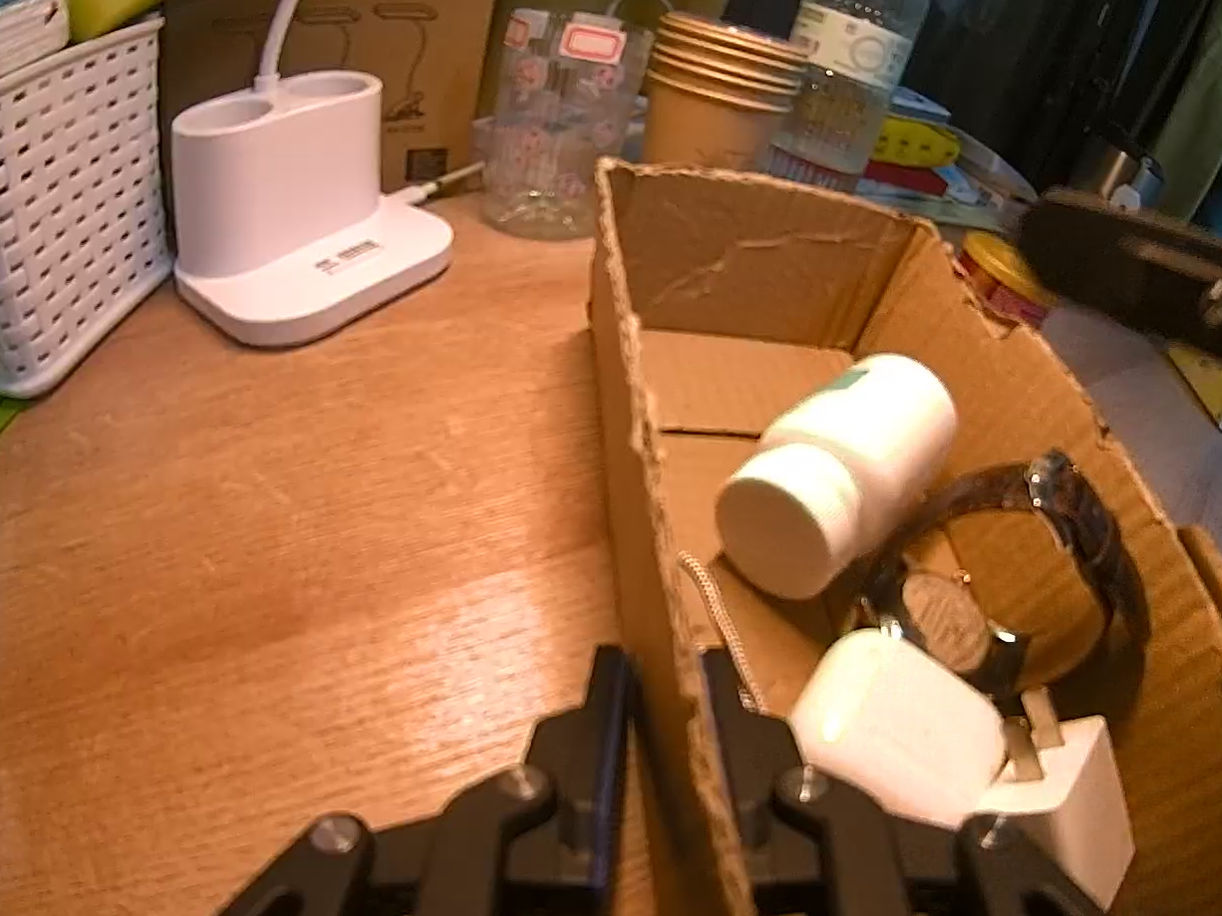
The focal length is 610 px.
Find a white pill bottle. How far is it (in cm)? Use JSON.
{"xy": [838, 471], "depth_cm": 13.8}
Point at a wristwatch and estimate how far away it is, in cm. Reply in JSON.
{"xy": [933, 611], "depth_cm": 15.3}
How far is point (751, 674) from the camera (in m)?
0.141
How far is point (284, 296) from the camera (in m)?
0.174
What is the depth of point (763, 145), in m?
0.251
